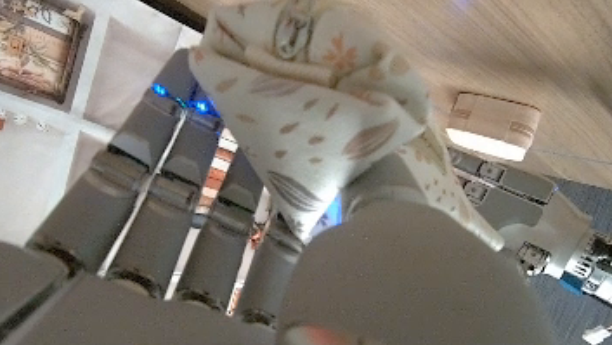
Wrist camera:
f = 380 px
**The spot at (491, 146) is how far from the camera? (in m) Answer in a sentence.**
From the lens, the spot at (491, 146) is about 0.540 m away.

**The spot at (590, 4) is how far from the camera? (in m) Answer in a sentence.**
From the lens, the spot at (590, 4) is about 0.282 m away.

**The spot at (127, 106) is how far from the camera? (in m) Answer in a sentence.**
From the lens, the spot at (127, 106) is about 0.578 m away.

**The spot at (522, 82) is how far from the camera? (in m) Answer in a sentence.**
From the lens, the spot at (522, 82) is about 0.443 m away.

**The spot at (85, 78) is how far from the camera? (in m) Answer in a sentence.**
From the lens, the spot at (85, 78) is about 0.544 m away.

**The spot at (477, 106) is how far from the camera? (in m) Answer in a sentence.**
From the lens, the spot at (477, 106) is about 0.525 m away.

